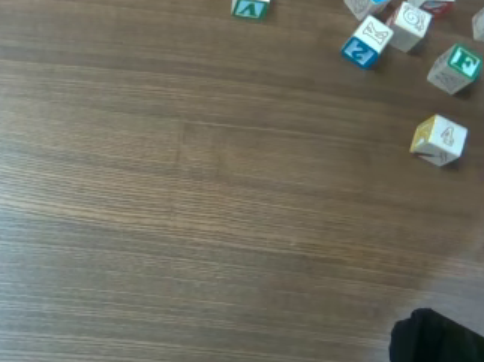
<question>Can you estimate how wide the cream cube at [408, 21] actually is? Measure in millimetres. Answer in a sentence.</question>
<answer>The width of the cream cube at [408, 21] is 36 millimetres.</answer>
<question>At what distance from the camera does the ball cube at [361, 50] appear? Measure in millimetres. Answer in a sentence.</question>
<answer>Measured from the camera, the ball cube at [361, 50] is 450 millimetres away.</answer>
